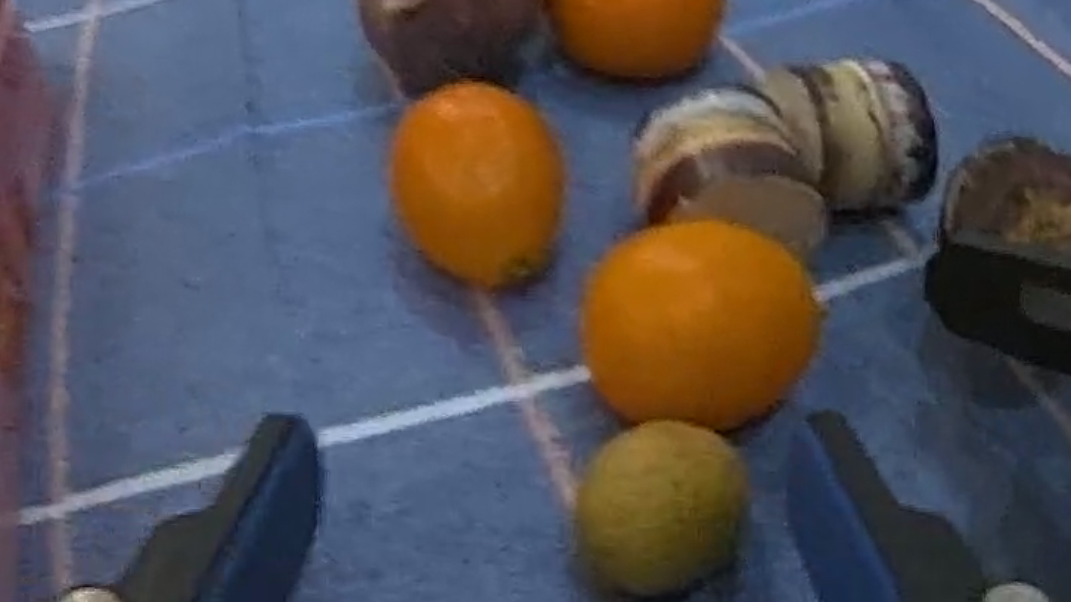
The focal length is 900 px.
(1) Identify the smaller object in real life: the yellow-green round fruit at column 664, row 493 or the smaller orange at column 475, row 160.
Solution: the yellow-green round fruit
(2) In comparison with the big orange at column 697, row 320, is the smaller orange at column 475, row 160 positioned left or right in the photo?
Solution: left
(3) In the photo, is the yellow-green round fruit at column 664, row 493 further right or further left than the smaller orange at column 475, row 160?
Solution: right
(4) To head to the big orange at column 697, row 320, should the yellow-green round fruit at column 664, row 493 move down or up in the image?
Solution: up
